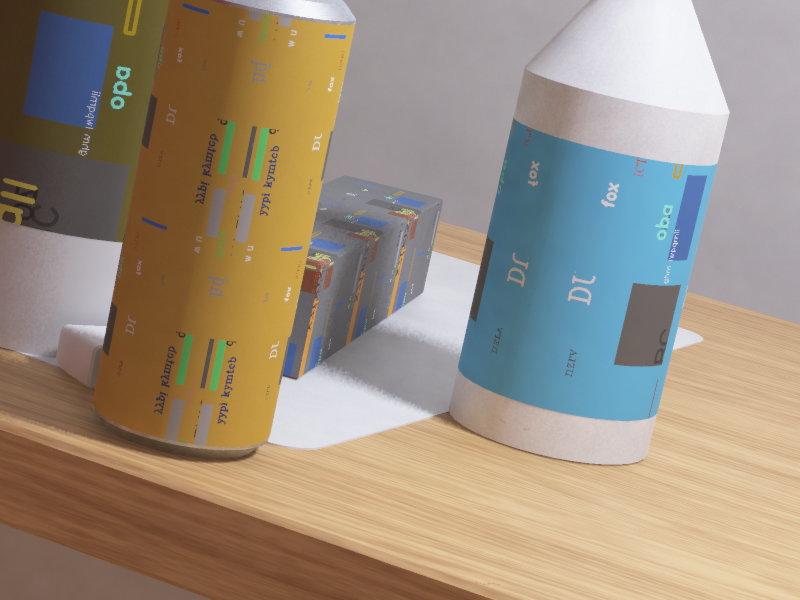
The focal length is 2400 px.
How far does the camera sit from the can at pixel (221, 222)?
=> 66.9 centimeters.
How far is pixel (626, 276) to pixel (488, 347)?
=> 5.2 centimeters.
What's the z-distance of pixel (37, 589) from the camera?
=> 149.0 centimeters.
